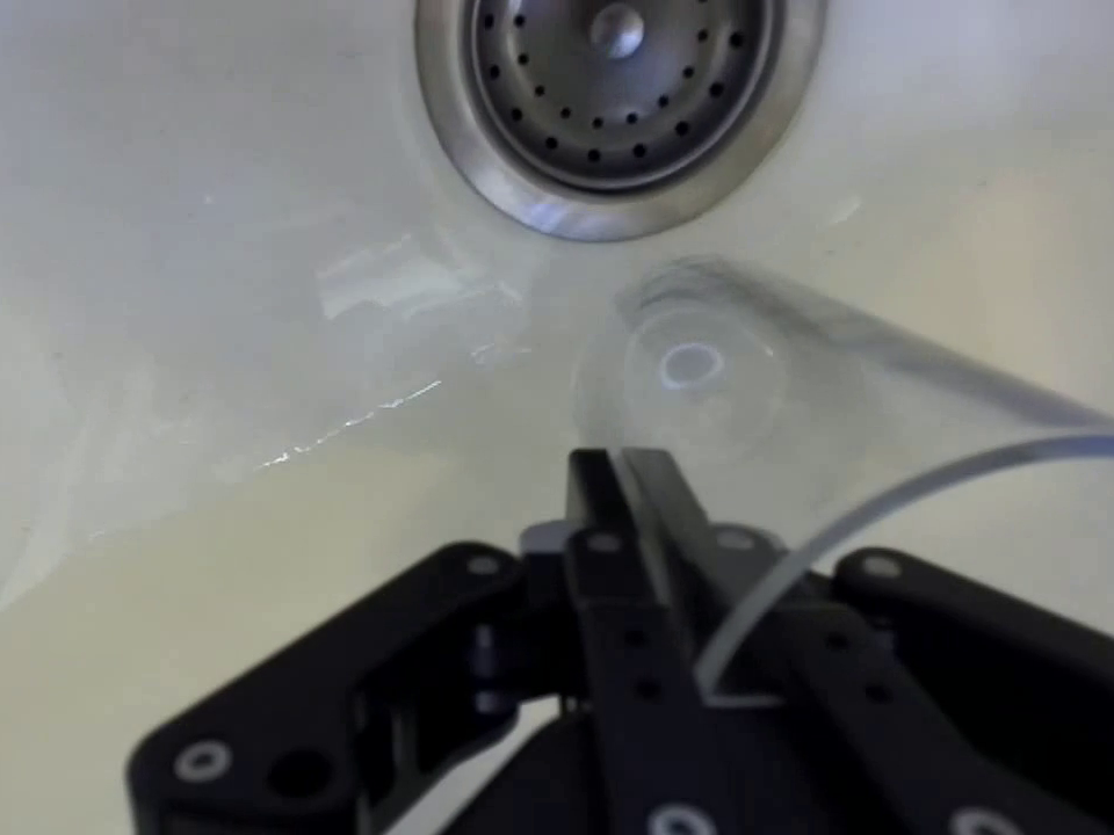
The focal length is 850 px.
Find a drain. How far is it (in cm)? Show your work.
Pixel: (609, 106)
Edge pixels: (433, 120), (789, 120)
Size in pixels = 789 - 433 = 356 px
True size: about 10.2 cm
Depth = focal length * true size / size in pixels = 850 * 10.2 / 356 = 24.4 cm
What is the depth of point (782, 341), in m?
0.261
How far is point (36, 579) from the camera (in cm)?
28.2
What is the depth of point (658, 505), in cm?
14.6
